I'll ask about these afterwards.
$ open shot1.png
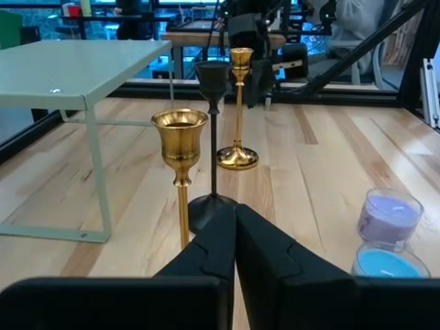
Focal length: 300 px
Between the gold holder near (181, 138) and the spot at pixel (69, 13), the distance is 3.653 m.
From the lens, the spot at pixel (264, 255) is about 0.069 m away.
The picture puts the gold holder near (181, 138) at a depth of 0.170 m.
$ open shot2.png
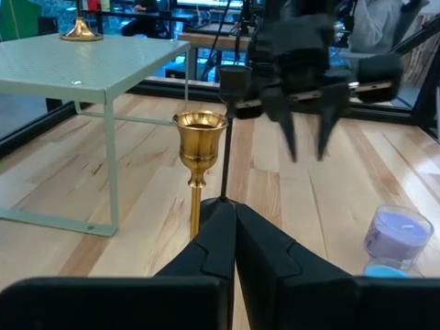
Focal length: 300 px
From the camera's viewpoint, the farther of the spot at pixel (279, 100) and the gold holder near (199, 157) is the spot at pixel (279, 100).
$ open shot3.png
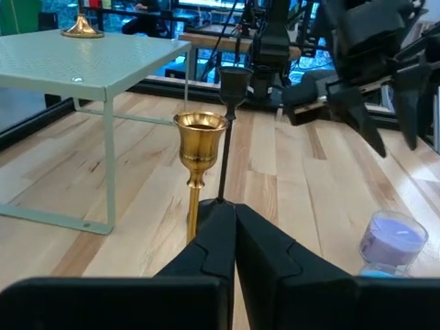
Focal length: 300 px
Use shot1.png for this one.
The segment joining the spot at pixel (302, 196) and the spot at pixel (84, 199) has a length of 0.281 m.
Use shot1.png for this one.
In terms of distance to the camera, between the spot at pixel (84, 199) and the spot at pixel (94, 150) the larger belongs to the spot at pixel (84, 199).
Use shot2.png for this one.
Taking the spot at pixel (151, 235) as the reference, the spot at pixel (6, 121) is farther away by 2.523 m.
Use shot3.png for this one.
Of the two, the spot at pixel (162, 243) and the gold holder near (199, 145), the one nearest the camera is the gold holder near (199, 145).
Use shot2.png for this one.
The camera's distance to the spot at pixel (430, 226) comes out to 0.314 m.
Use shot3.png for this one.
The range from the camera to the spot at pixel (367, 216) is 0.391 m.
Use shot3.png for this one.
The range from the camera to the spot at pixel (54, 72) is 0.273 m.
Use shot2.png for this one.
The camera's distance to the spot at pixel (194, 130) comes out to 0.169 m.
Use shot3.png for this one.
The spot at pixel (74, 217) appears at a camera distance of 0.327 m.
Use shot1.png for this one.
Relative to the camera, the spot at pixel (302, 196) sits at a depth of 0.388 m.
